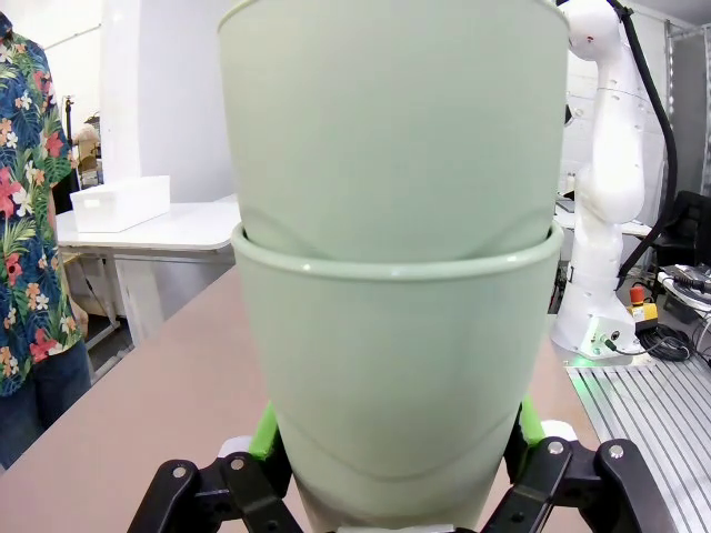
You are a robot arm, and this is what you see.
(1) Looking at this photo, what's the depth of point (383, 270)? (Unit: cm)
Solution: Roughly 7 centimetres.
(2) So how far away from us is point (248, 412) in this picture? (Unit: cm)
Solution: 41 centimetres from the camera.
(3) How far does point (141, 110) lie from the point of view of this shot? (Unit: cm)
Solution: I'd say 167 centimetres.
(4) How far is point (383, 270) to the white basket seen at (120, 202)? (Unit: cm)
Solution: Around 139 centimetres.
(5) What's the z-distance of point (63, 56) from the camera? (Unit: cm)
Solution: About 254 centimetres from the camera.
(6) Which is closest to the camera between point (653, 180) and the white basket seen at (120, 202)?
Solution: I'd say the white basket seen at (120, 202).
